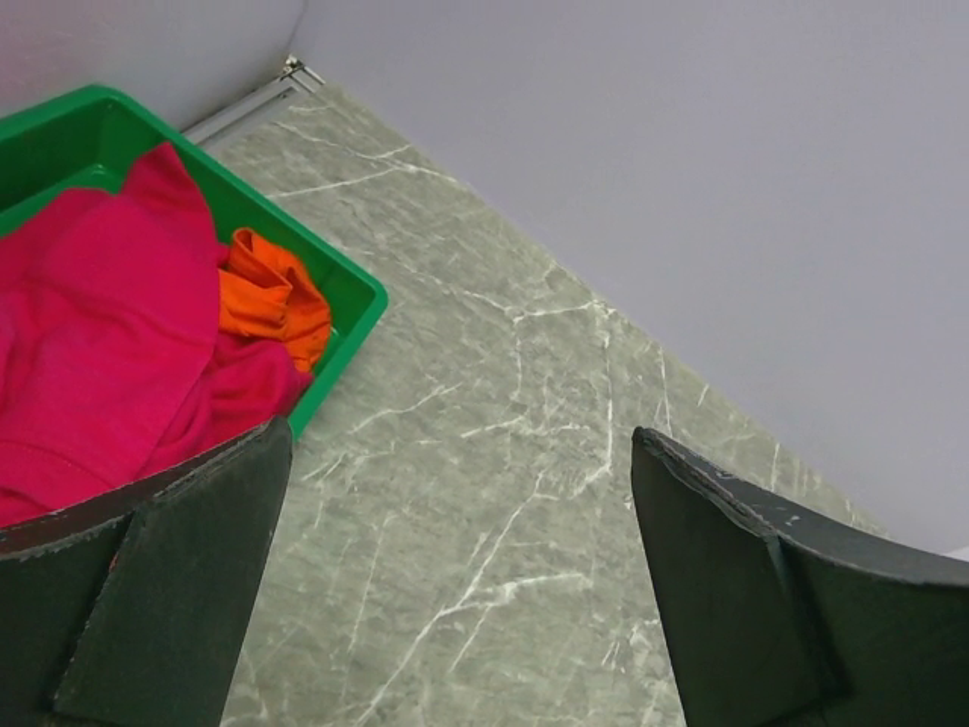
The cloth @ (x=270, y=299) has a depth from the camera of 41.5 cm.
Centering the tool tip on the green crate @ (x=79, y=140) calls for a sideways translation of 27.2 cm to the left.
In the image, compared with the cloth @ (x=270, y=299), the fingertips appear lower.
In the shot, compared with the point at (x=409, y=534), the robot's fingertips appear higher.
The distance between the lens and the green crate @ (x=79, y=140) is 39.9 cm.
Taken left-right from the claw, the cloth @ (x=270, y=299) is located 14.6 cm to the left.
